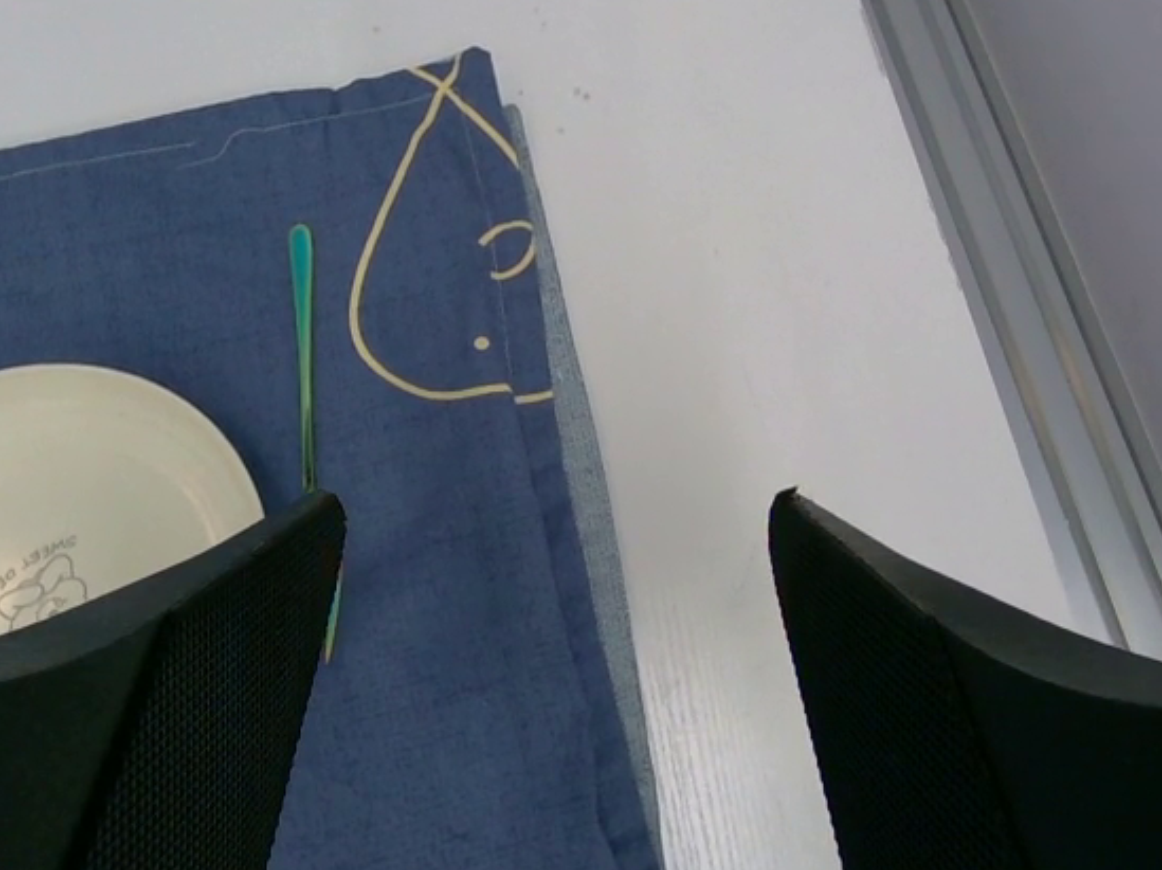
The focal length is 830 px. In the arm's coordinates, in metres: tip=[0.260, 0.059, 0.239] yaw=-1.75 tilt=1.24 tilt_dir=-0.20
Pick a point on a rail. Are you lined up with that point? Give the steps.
Rail: at (997, 219)
Going straight down, the gripper lands at: (545, 627)
Offset right in the image ≈ 0.257 m
Offset up in the image ≈ 0.227 m
Image right, in the arm's axes = (cos(yaw), sin(yaw)) = (cos(-1.75), sin(-1.75)) = (-0.178, -0.984)
Image up, in the arm's axes = (-sin(yaw), cos(yaw)) = (0.984, -0.178)
Move = offset right × image right + offset up × image up = 0.257 × (-0.178, -0.984) + 0.227 × (0.984, -0.178) = (0.178, -0.293) m
New position = tip + move = (0.260, 0.059) + (0.178, -0.293) = (0.438, -0.234) m
Length of the move = √(0.178² + (-0.293)²) = 0.343 m
Lined up (within 0.02 m)? 0.343 ≥ 0.02, so no
